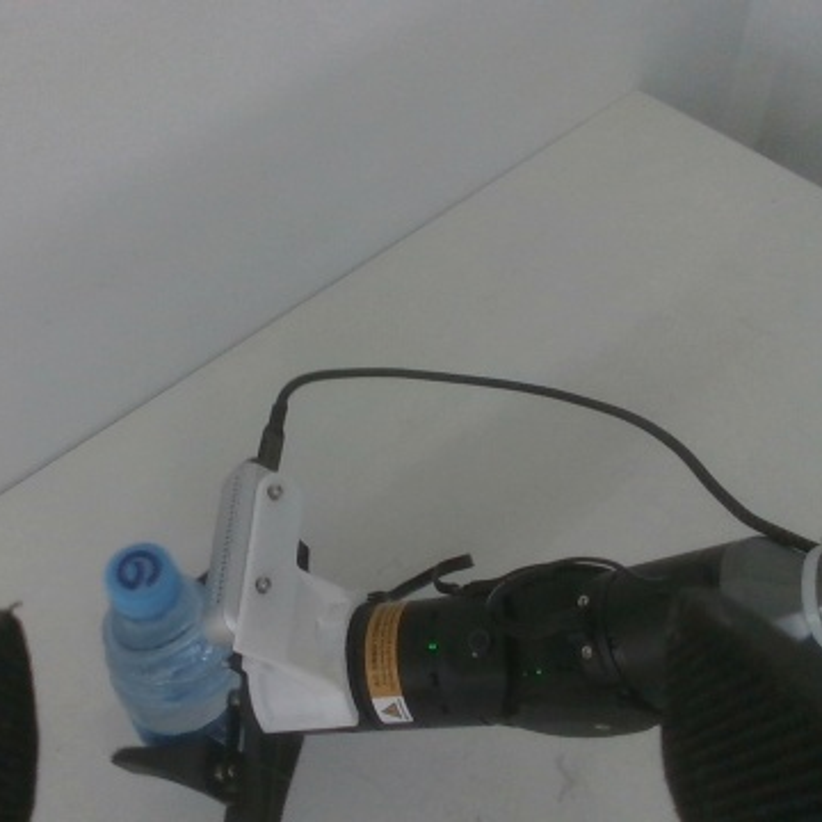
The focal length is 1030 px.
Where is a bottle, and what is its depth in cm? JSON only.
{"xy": [156, 640], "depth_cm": 43.9}
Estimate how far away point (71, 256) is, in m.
0.623
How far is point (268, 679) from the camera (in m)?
0.449
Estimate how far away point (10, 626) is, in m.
0.111
